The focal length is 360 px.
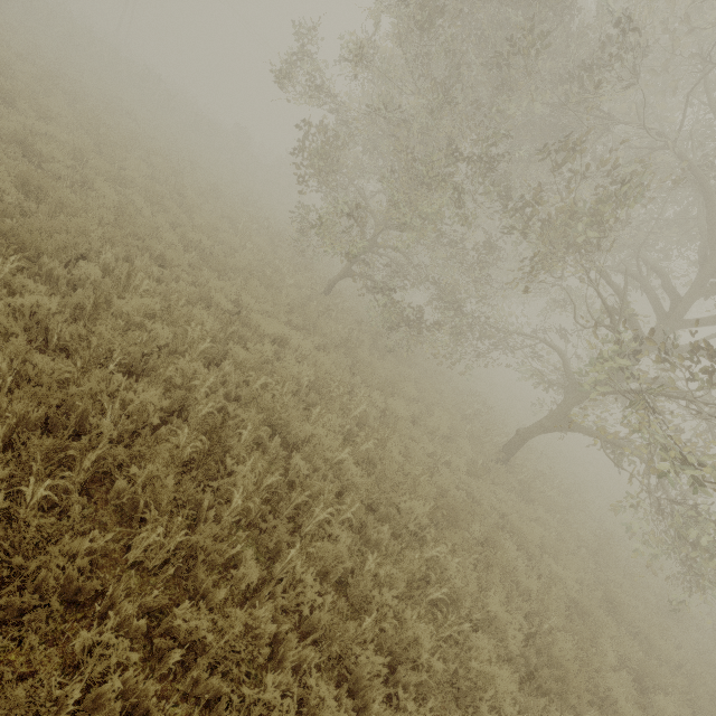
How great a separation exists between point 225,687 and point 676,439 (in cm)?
649

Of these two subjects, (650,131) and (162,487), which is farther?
(650,131)

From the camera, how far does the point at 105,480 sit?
3.85 meters

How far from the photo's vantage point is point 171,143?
17.4m

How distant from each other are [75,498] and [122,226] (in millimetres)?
6772

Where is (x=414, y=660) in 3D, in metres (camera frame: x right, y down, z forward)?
(0.70, 3.77, 4.46)

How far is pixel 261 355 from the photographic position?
712 centimetres

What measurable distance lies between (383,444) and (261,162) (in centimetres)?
3223

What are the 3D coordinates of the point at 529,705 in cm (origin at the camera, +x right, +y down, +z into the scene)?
(228, 461, 475)

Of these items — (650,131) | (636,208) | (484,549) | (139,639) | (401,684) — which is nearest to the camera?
(139,639)

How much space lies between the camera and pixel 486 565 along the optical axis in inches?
240

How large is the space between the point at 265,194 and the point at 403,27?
1762cm

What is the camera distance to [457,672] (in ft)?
14.6

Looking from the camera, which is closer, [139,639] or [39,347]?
[139,639]

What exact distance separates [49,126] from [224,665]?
42.5 ft

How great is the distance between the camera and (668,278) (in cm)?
955

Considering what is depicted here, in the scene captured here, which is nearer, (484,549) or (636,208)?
(484,549)

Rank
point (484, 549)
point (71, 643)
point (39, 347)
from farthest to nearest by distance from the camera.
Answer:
point (484, 549) → point (39, 347) → point (71, 643)

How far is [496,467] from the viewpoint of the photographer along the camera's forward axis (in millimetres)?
10234

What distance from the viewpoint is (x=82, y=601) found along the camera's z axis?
3012 millimetres

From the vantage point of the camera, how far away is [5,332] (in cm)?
432
